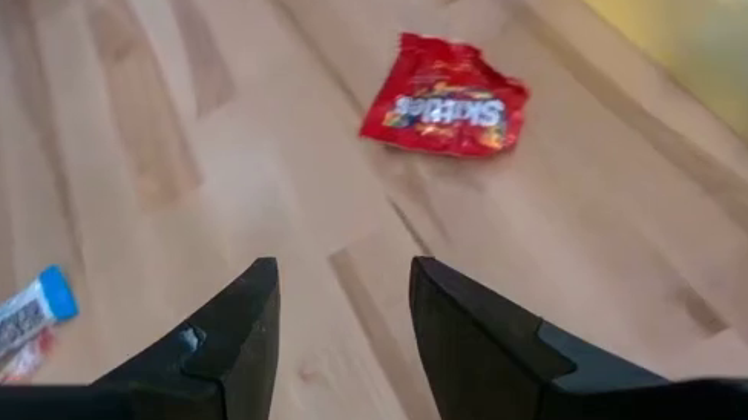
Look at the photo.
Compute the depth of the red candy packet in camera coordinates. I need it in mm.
266 mm
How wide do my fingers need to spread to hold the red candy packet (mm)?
77 mm
